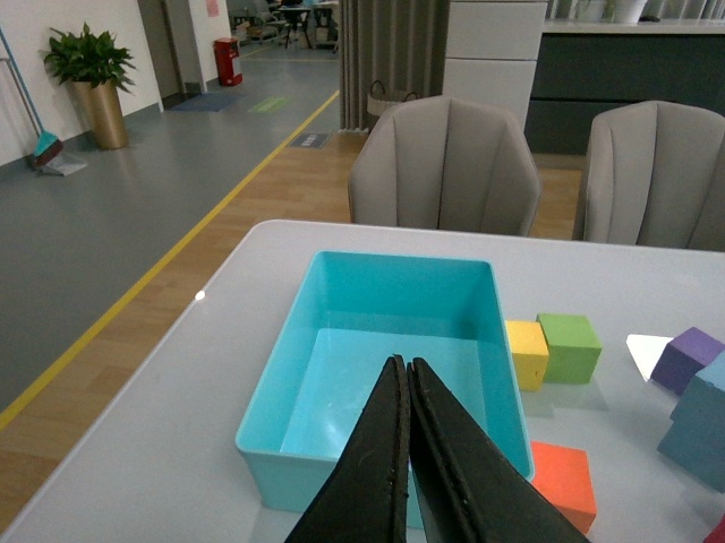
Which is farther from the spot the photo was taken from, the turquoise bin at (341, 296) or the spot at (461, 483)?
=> The turquoise bin at (341, 296) is the farther one.
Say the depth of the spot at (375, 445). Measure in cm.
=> About 7.1 cm.
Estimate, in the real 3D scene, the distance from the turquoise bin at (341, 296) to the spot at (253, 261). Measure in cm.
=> Somewhere around 24.7 cm.
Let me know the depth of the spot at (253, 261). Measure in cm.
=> The depth is 83.2 cm.
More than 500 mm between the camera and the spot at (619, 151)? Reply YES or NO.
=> YES
